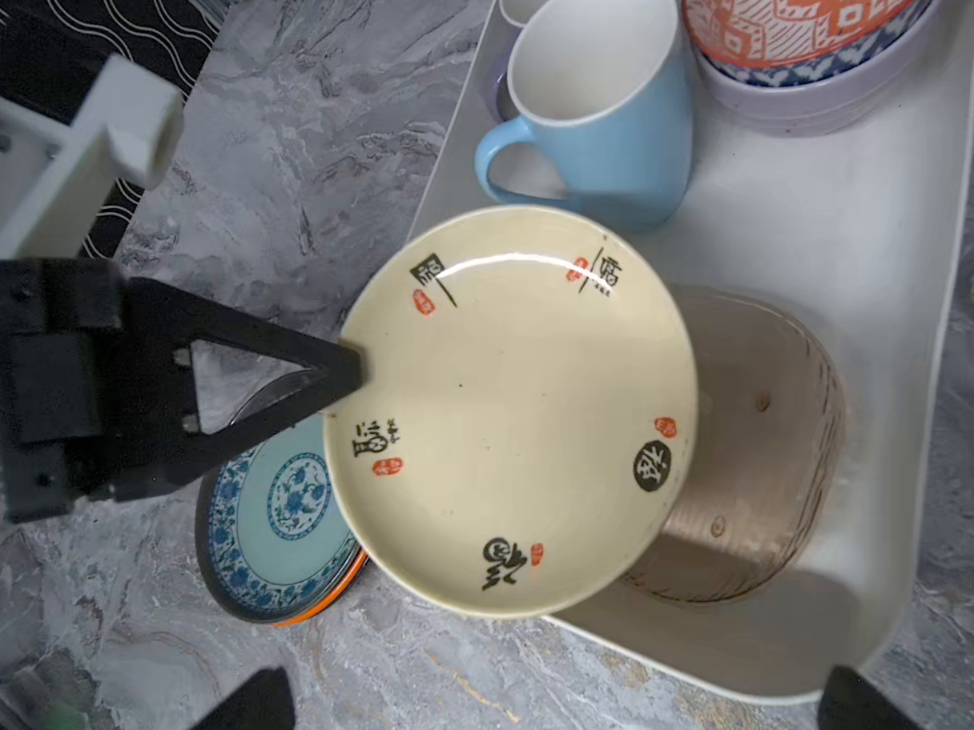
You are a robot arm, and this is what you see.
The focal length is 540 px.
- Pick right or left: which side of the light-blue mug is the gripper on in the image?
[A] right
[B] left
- B
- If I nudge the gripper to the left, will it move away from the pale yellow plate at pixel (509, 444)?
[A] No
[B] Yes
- A
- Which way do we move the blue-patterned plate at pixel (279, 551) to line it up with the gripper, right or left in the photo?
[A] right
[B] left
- A
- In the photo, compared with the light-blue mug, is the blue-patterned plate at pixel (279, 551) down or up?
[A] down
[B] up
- A
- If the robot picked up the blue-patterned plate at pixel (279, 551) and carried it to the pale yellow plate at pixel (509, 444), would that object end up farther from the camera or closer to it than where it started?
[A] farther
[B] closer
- B
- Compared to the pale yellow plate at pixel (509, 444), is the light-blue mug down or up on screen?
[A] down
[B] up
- B
